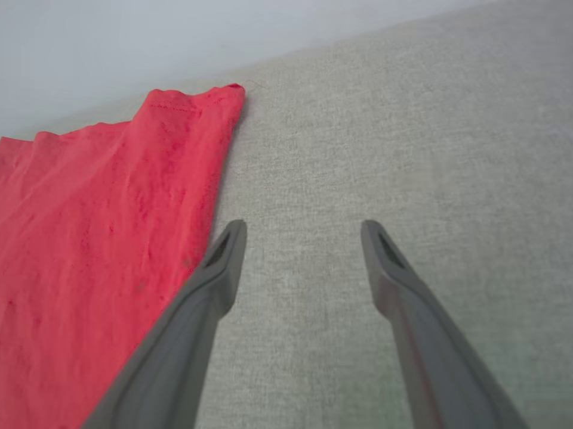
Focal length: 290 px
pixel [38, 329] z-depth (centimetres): 19
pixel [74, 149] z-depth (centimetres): 28
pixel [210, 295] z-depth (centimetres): 8
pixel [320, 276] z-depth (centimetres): 15
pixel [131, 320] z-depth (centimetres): 17
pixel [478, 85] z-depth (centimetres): 19
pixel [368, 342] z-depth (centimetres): 13
